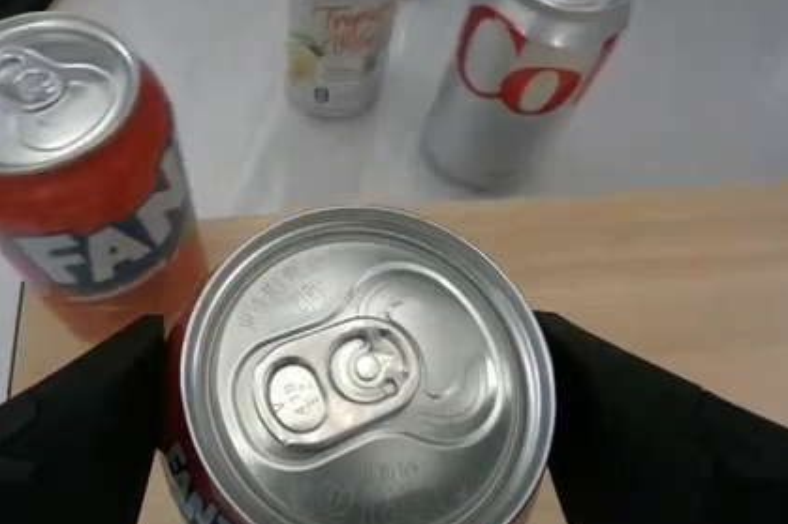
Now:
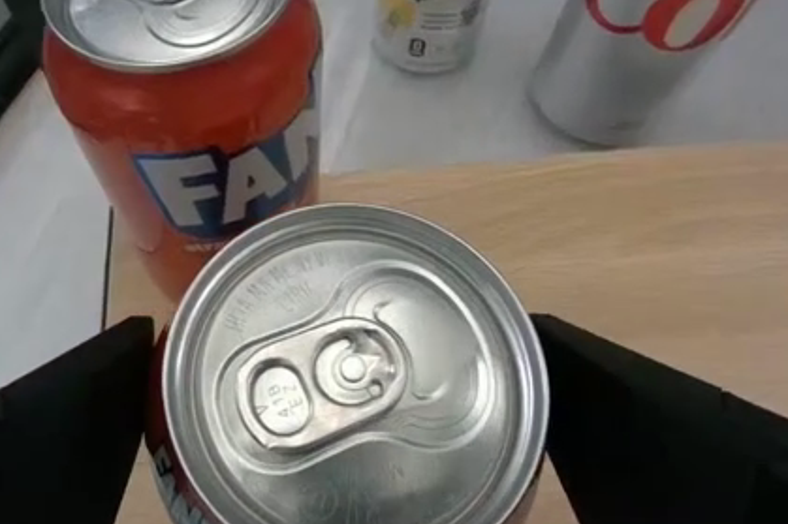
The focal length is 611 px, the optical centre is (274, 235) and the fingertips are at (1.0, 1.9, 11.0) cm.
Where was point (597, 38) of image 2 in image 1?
[470, 99]
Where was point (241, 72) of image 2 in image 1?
[95, 168]
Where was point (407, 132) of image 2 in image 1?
[312, 172]
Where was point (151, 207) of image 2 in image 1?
[34, 270]
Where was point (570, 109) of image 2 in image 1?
[455, 158]
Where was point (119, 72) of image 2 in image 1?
out of view
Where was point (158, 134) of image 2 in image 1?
[31, 219]
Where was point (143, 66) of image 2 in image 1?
[12, 169]
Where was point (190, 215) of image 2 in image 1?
[64, 276]
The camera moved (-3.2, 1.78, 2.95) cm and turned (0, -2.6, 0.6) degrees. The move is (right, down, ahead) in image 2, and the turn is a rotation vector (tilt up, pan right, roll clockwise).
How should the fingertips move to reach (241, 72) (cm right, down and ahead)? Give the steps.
In image 1: (95, 168)
Lens distortion: small
Corrected for the turn = (95, 168) rotated by (0, 2.6, -0.6) degrees = (124, 171)
Parallax in x = 124 - 241 = -117 px
Pixels from centre = 124 - 274 = -150 px
Depth = (focal length * move right - pixels from centre * move ahead) / parallax = (611 * (-3.2) - (-150) * 2.95) / (-117) = (-1955.2 - (-442.5)) / (-117) = -1512.7 / (-117) = 12.9 cm
Right of the camera = (x - centre x) * depth / focal length = (241 - 274) * 12.9 / 611 = -0.7 cm
Down from the camera = (y - centre y) * depth / focal length = (72 - 235) * 12.9 / 611 = -3.4 cm
From the fingertips = (right, down, depth) - fingertips = (-0.7, -3.4, 12.9) - (1.0, 1.9, 11.0) = (-1.7, -5.3, 1.9) cm
Between the fingers? no
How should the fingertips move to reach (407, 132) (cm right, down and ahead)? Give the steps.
In image 1: (312, 172)
Lens distortion: small
Corrected for the turn = (312, 172) rotated by (0, 2.6, -0.6) degrees = (339, 171)
Parallax in x = 339 - 407 = -68 px
Pixels from centre = 339 - 274 = 65 px
Depth = (focal length * move right - pixels from centre * move ahead) / parallax = (611 * (-3.2) - 65 * 2.95) / (-68) = (-1955.2 - 191.75) / (-68) = -2146.95 / (-68) = 31.6 cm
Right of the camera = (x - centre x) * depth / focal length = (407 - 274) * 31.6 / 611 = 6.9 cm
Down from the camera = (y - centre y) * depth / focal length = (132 - 235) * 31.6 / 611 = -5.3 cm
From the fingertips = (right, down, depth) - fingertips = (6.9, -5.3, 31.6) - (1.0, 1.9, 11.0) = (5.9, -7.2, 20.6) cm
Between the fingers? no
